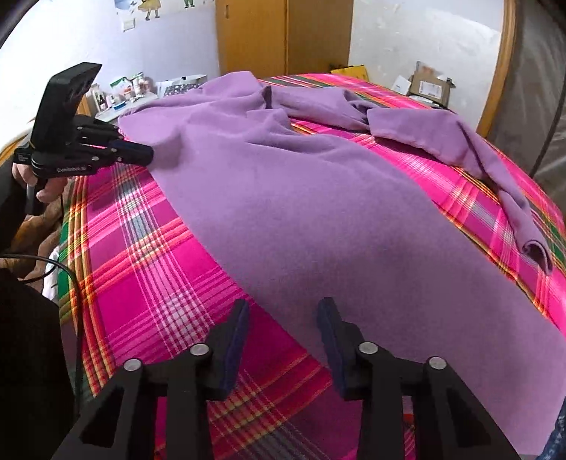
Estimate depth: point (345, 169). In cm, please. It's roughly 19.6 centimetres from the lens.
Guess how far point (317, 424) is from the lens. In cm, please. Its depth is about 8.2 centimetres.
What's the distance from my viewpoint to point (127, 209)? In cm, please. Point (127, 209) sits about 18.5 centimetres away.
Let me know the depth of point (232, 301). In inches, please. Approximately 5.1 inches.
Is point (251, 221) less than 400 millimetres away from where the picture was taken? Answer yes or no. yes
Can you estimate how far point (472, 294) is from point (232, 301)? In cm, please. Close to 16.3 centimetres.
